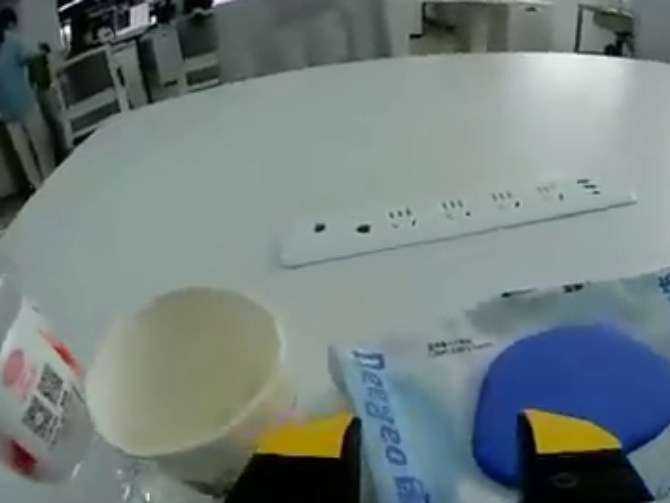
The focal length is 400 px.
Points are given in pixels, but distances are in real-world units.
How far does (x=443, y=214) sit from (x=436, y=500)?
20.9cm

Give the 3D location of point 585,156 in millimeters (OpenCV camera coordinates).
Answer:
(247, -98, 334)

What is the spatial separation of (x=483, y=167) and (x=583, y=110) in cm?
24.1

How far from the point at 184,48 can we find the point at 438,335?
247.7 centimetres

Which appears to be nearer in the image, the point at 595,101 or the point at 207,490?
the point at 207,490

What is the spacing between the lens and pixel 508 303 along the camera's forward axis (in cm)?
19.0

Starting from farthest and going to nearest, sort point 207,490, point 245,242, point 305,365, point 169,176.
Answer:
point 169,176
point 245,242
point 305,365
point 207,490

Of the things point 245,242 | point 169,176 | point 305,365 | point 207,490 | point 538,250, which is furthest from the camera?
point 169,176

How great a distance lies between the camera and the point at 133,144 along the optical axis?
0.56 m

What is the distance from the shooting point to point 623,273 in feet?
0.69

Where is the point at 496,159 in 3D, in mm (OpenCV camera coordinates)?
(149, -87, 346)

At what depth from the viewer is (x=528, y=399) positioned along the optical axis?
14.9 cm

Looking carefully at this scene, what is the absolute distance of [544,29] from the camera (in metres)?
2.54

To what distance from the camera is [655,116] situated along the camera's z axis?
0.41 metres

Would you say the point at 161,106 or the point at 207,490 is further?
the point at 161,106

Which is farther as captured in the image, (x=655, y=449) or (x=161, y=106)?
(x=161, y=106)

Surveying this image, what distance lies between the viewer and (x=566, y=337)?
168 millimetres

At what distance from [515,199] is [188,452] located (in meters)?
0.29

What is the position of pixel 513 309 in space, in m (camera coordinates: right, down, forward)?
(0.090, 0.030, 0.188)

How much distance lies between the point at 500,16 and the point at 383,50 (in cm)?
247.2

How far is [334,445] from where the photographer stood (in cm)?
9.6

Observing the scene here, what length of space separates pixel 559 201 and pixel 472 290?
12.8 cm

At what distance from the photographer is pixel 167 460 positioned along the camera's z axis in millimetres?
95
